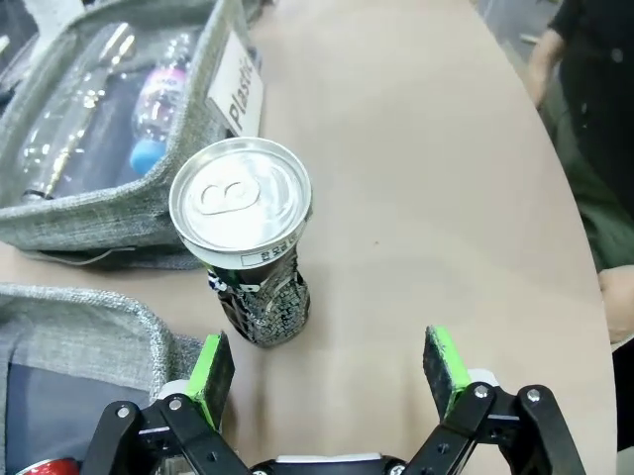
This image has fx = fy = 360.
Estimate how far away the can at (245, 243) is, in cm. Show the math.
True size ≈ 4.3 cm
Opposite edges: (205, 264), (311, 211)
Size in pixels = √((311 - 205)² + (264 - 211)²) = 119 px
Distance from the camera = focal length · true size / size in pixels = 360 · 4.3 / 119 = 13.0 cm
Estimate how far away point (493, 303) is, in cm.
24.0
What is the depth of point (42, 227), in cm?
19.1
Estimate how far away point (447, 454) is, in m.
0.076
